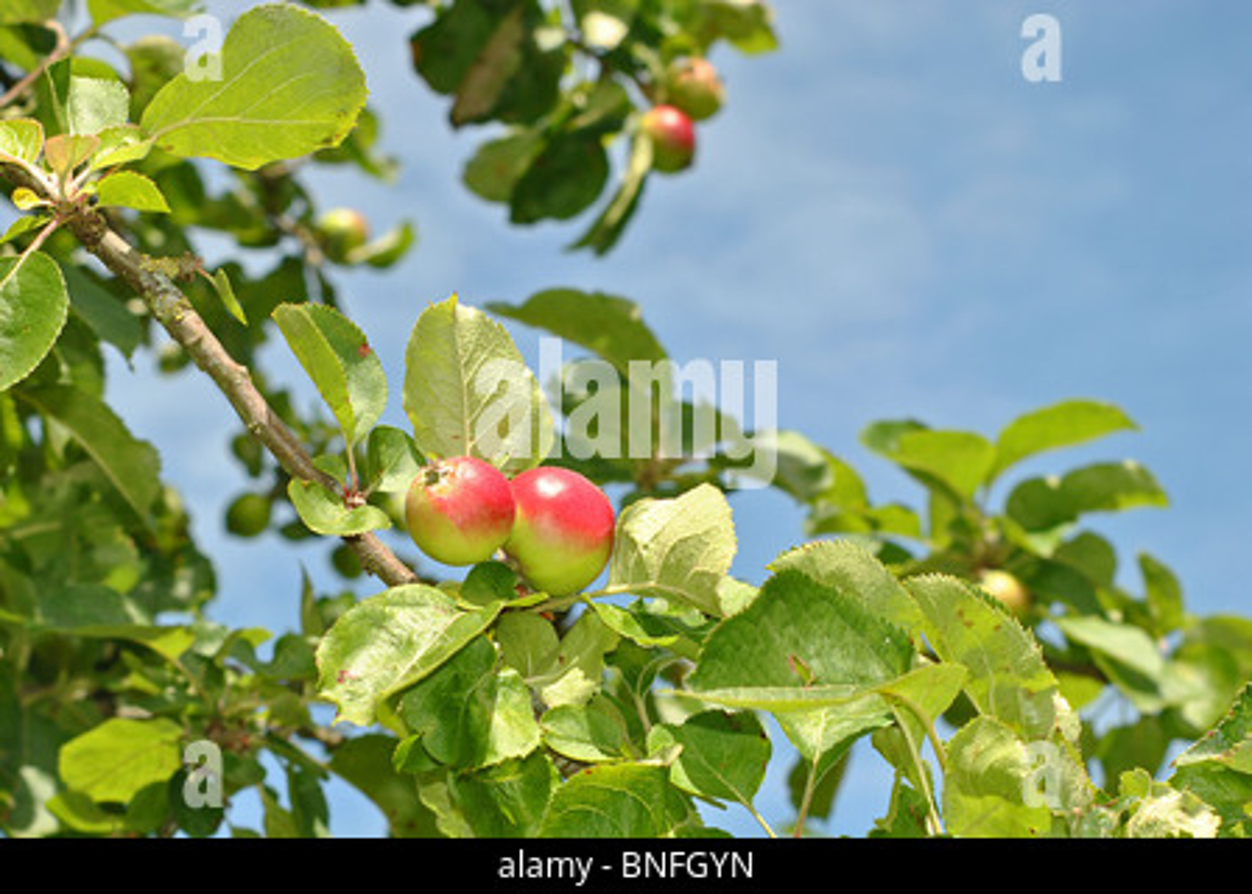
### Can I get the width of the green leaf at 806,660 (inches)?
About 1.9 inches.

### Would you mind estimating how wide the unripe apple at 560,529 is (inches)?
About 1.4 inches.

